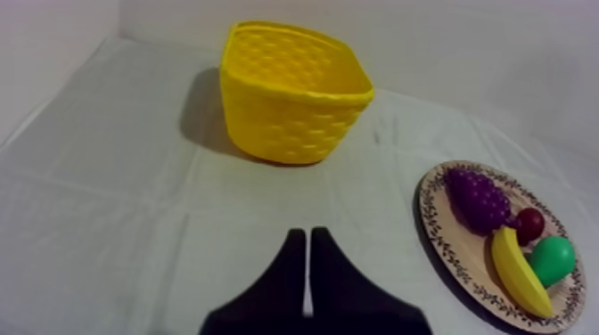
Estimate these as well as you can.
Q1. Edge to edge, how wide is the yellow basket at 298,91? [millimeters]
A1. 167

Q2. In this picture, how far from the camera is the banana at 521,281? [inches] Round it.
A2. 13

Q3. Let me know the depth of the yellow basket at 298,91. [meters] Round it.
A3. 0.36

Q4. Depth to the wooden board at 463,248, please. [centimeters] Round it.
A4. 40

